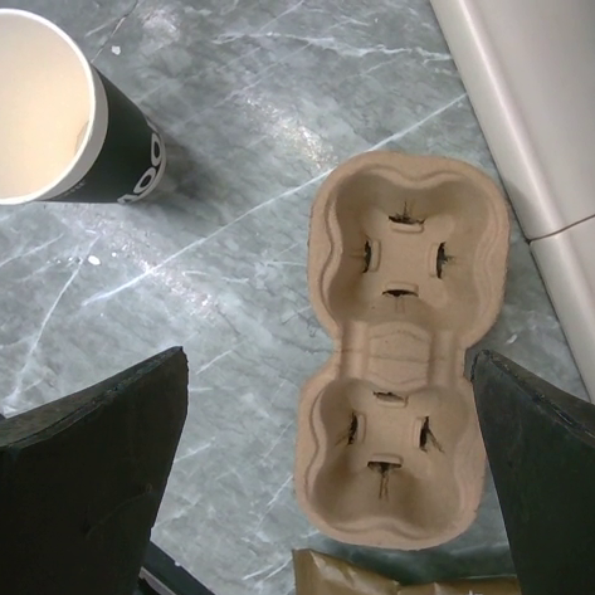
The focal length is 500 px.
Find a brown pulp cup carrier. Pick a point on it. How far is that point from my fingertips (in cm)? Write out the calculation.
Where the fingertips would meet: at (329, 360), depth ≈ 14.9 cm
Brown pulp cup carrier: at (409, 242), depth ≈ 30.1 cm
Ahead = object depth − fingertip depth = 30.1 − 14.9 = 15.2 cm
Right of the fingertips ≈ 4.3 cm
Down from the fingertips ≈ -5.3 cm
Straight-line distance = √(ahead² + right² + down²) = √(15.2² + 4.3² + (-5.3)²) = 16.7 cm
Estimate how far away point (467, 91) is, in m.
0.310
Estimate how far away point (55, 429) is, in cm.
8.5
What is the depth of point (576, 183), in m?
0.291
